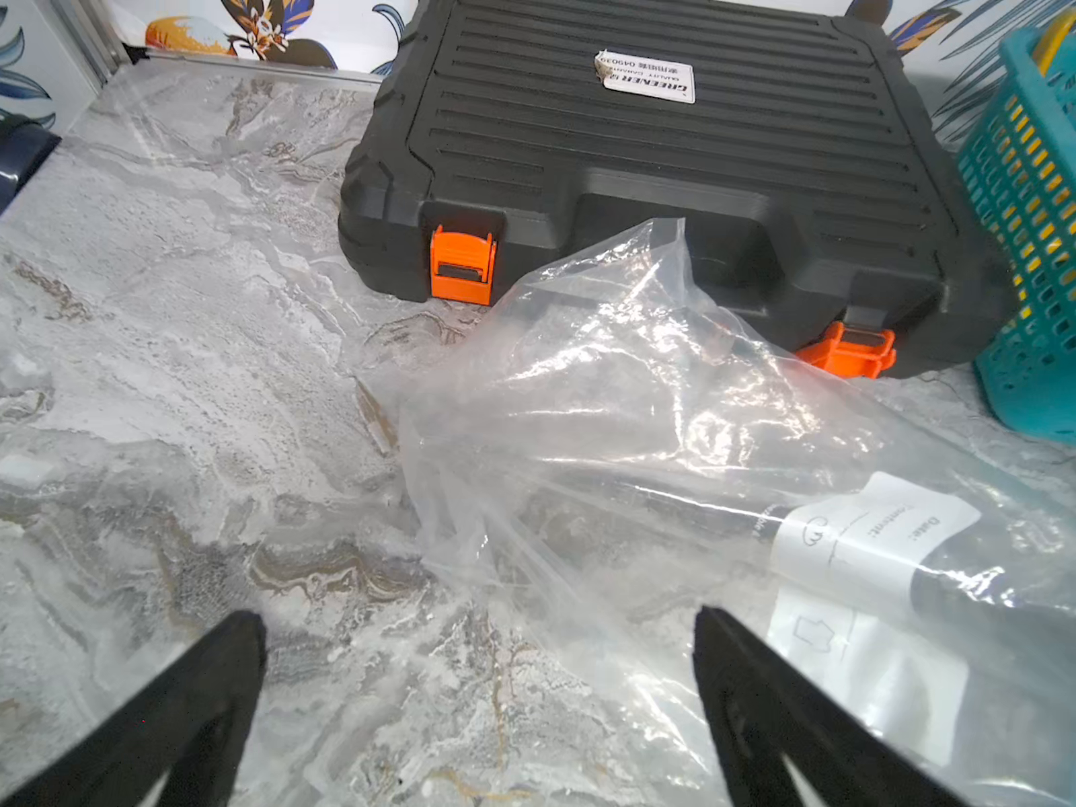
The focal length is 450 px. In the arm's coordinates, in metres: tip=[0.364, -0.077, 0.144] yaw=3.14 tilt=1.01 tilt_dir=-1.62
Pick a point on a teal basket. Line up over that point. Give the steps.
Teal basket: pixel (1016, 194)
Spot straight below the gripper: (460, 653)
Offset right in the picture ≈ 0.342 m
Offset up in the picture ≈ 0.229 m
Picture right, in the arm's axes = (cos(yaw), sin(yaw)) = (cos(3.14), sin(3.14)) = (-1.000, 0.002)
Picture up, in the arm's axes = (-sin(yaw), cos(yaw)) = (-0.002, -1.000)
Move = offset right × picture right + offset up × picture up = 0.342 × (-1.000, 0.002) + 0.229 × (-0.002, -1.000) = (-0.342, -0.228) m
Target = tip + move = (0.364, -0.077) + (-0.342, -0.228) = (0.022, -0.305) m
Distance to move = √((-0.342)² + (-0.228)²) = 0.411 m
Already lined up (within 0.02 m)? 0.411 ≥ 0.02, so no
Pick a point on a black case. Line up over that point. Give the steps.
Black case: pixel (805, 172)
Spot straight below the gripper: (460, 653)
Offset right in the picture ≈ 0.197 m
Offset up in the picture ≈ 0.226 m
Picture right, in the arm's axes = (cos(yaw), sin(yaw)) = (cos(3.14), sin(3.14)) = (-1.000, 0.002)
Picture up, in the arm's axes = (-sin(yaw), cos(yaw)) = (-0.002, -1.000)
Move = offset right × picture right + offset up × picture up = 0.197 × (-1.000, 0.002) + 0.226 × (-0.002, -1.000) = (-0.197, -0.226) m
Target = tip + move = (0.364, -0.077) + (-0.197, -0.226) = (0.167, -0.303) m
Distance to move = √((-0.197)² + (-0.226)²) = 0.300 m
Already lined up (within 0.02 m)? 0.300 ≥ 0.02, so no
